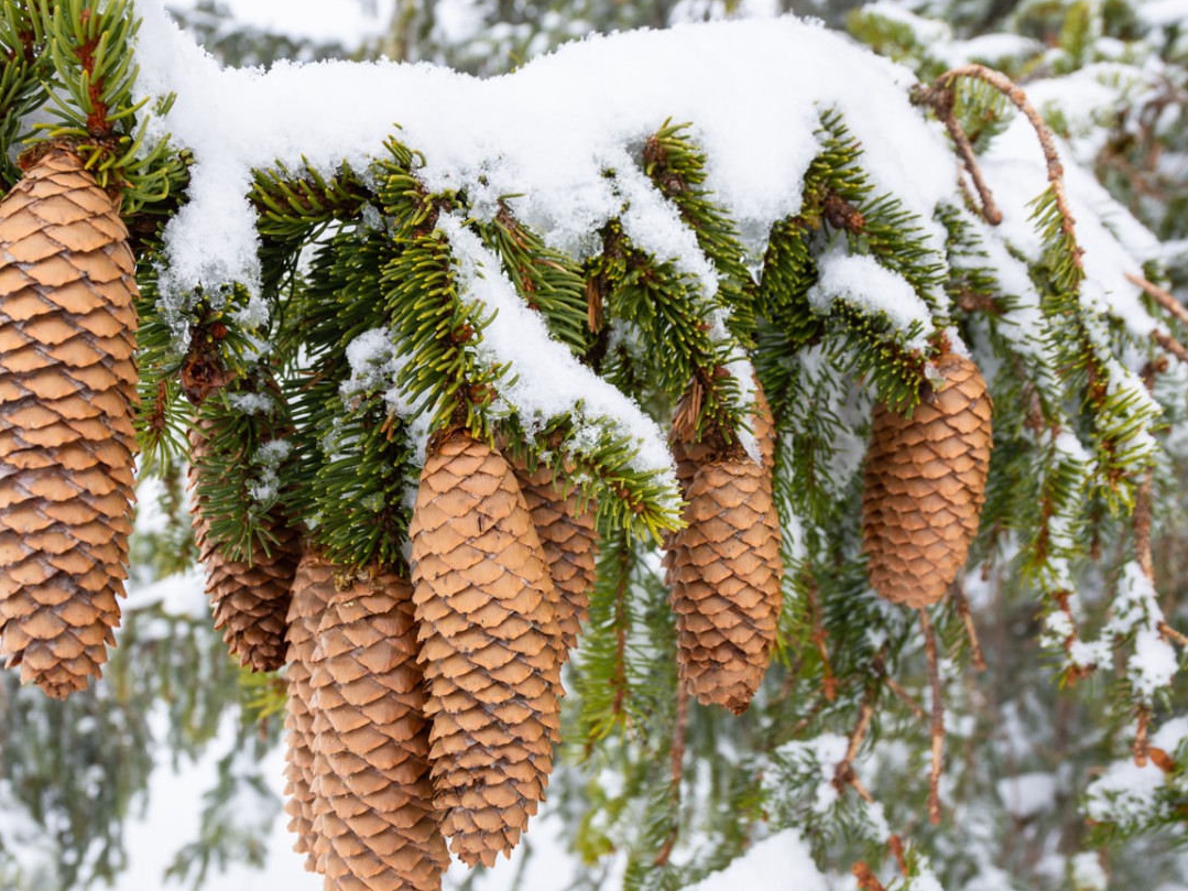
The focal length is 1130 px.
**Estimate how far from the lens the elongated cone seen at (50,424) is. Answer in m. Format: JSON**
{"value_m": 0.239}

